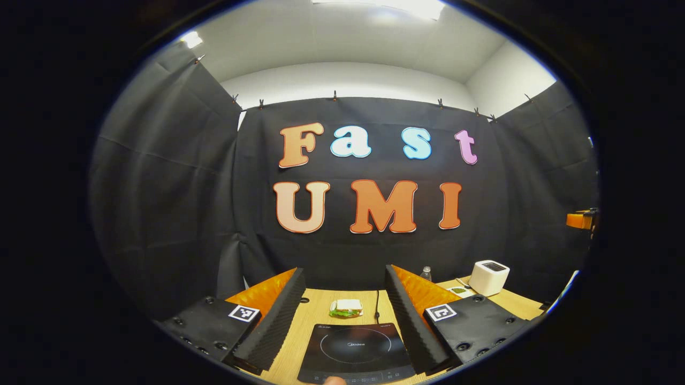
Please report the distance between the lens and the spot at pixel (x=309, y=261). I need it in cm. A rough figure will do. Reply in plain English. The camera sees the spot at pixel (x=309, y=261) at a depth of 90 centimeters.
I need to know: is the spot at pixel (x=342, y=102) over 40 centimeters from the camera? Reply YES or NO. YES
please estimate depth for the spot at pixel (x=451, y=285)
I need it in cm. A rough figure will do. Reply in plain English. From where the picture was taken, the spot at pixel (x=451, y=285) is about 68 centimeters away.
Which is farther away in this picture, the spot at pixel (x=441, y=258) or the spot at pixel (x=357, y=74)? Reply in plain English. Seen from the camera, of the spot at pixel (x=441, y=258) and the spot at pixel (x=357, y=74) the further one is the spot at pixel (x=357, y=74).
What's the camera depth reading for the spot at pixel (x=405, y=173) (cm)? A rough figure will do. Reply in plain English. The estimated depth of the spot at pixel (x=405, y=173) from the camera is 91 centimeters.
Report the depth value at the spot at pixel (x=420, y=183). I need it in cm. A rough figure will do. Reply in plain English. The spot at pixel (x=420, y=183) has a depth from the camera of 90 centimeters.
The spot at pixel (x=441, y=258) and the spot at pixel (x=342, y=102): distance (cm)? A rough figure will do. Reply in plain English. The 3D distance between the spot at pixel (x=441, y=258) and the spot at pixel (x=342, y=102) comes to 131 centimeters.
